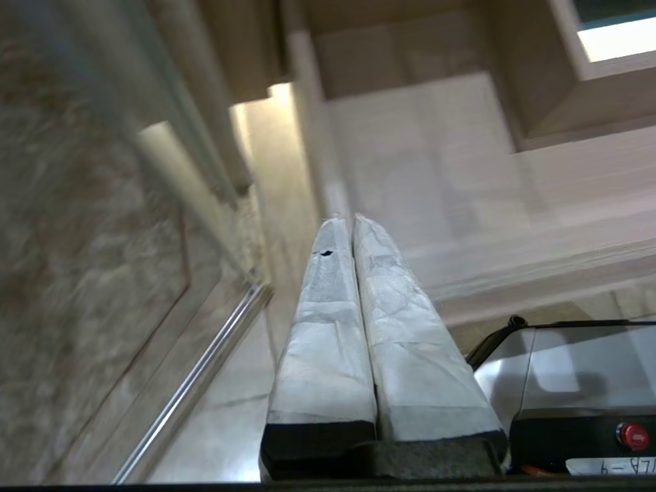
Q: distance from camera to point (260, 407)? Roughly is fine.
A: about 71 centimetres
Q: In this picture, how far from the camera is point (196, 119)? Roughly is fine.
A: about 52 centimetres
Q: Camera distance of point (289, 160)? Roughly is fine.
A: about 83 centimetres
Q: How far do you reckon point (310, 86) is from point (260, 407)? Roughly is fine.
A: about 51 centimetres
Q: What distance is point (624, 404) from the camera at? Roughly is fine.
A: about 50 centimetres
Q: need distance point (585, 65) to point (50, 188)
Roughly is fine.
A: about 84 centimetres
